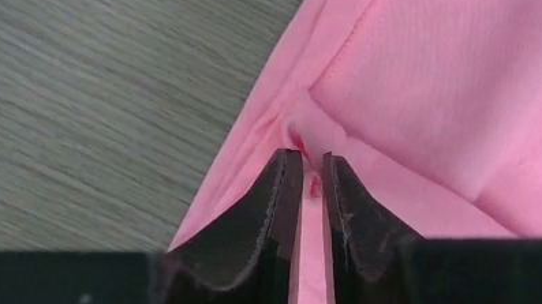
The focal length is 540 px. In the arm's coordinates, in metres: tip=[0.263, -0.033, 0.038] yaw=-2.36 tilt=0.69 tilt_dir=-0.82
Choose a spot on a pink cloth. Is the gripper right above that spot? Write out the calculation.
Pink cloth: at (519, 41)
Spot straight below the gripper: (308, 147)
Gap right in the picture ≈ 0.065 m
Gap up in the picture ≈ 0.034 m
Picture right, in the arm's axes = (cos(yaw), sin(yaw)) = (cos(-2.36), sin(-2.36)) = (-0.710, -0.704)
Picture up, in the arm's axes = (-sin(yaw), cos(yaw)) = (0.704, -0.710)
Move = gap right * picture right + gap up * picture up = 0.065 * (-0.710, -0.704) + 0.034 * (0.704, -0.710) = (-0.022, -0.070) m
Target = tip + move = (0.263, -0.033) + (-0.022, -0.070) = (0.241, -0.103) m
Length of the move = sqrt((-0.022)^2 + (-0.070)^2) = 0.073 m
Lined up (within 0.02 m)? 0.073 >= 0.02, so no
